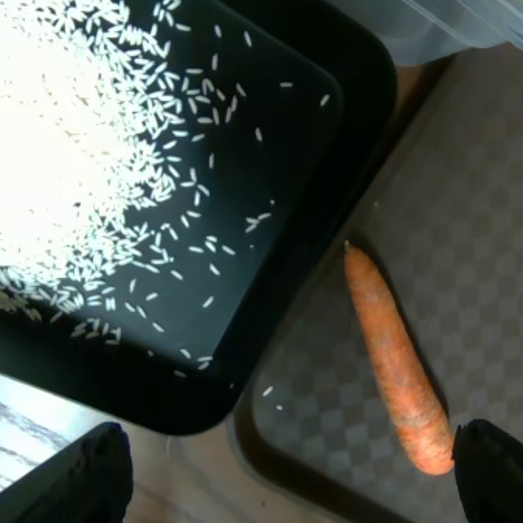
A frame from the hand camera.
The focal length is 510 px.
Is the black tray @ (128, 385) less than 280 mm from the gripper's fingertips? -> yes
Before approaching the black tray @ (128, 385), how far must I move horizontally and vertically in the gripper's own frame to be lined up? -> 73 mm to the left, 76 mm down
